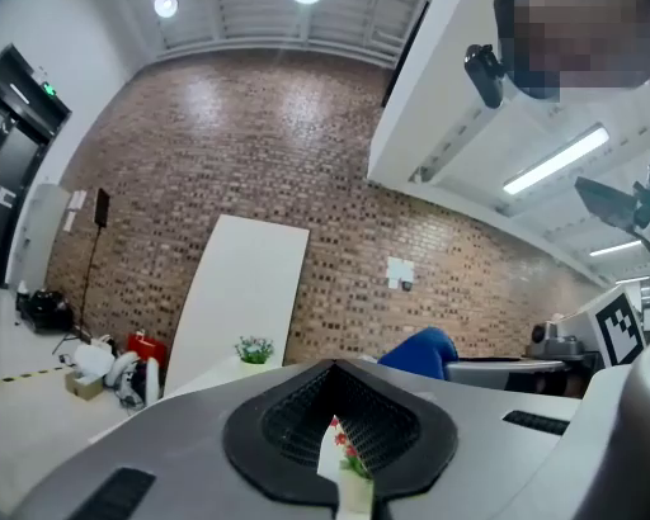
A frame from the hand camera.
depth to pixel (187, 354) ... 48.8 inches
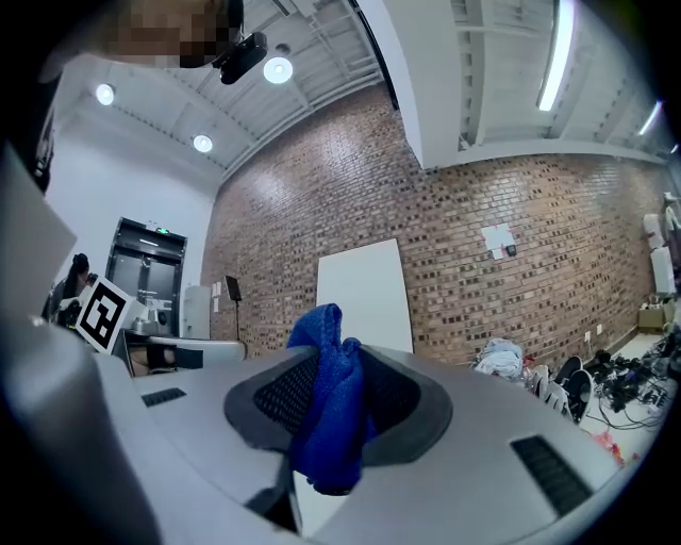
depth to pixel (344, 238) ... 72.0 inches
